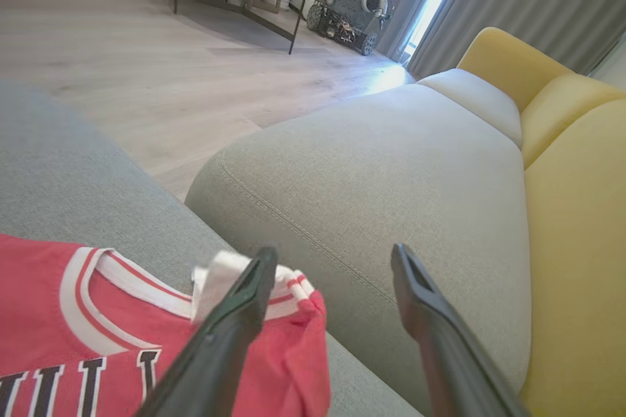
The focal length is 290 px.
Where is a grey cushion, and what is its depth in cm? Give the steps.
Pixel: (389, 169)
Endpoints: (290, 120), (529, 335)
Size in the image = sqrt((529 - 290)^2 + (335 - 120)^2) = 321 px
Physical size: about 51.5 cm
Distance from the camera = focal length * physical size / size in the image = 290 * 51.5 / 321 = 46.5 cm
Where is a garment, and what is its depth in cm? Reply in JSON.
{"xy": [75, 328], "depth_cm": 16.9}
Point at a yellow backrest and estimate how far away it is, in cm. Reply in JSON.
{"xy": [613, 177], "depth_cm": 54.9}
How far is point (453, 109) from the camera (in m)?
0.999
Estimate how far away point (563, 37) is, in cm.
237.8
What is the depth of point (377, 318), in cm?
36.0
